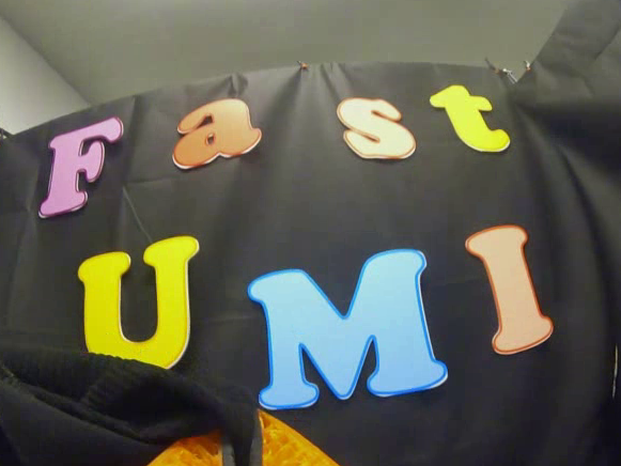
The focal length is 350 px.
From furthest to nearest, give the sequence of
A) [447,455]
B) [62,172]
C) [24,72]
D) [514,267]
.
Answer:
1. [24,72]
2. [62,172]
3. [514,267]
4. [447,455]

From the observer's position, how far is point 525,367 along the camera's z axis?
538 mm

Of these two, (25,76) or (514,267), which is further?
(25,76)

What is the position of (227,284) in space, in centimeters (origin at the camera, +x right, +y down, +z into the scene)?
(-15.5, 11.0, 61.9)

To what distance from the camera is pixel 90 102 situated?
2189mm

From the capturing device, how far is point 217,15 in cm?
175.4

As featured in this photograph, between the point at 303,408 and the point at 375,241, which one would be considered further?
the point at 375,241

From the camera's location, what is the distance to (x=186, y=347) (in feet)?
1.83

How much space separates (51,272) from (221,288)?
43.0 cm

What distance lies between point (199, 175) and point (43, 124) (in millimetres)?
721

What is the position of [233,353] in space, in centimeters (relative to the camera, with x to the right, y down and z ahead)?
(-13.1, 24.0, 55.6)

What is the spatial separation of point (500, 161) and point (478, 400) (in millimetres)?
614

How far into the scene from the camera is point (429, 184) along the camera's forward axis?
2.360ft

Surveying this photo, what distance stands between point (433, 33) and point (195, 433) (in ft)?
9.21

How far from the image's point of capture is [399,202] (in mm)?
699

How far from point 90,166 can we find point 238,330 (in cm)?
65.3

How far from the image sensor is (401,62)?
3.135 ft

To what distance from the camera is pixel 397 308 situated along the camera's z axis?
0.59 metres

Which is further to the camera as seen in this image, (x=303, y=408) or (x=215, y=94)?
(x=215, y=94)

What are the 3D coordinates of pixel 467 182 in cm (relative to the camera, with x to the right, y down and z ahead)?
(36.4, -13.7, 72.3)

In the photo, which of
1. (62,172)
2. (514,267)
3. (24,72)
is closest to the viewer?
(514,267)

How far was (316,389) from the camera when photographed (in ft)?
1.73

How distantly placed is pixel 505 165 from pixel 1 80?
2.71 m
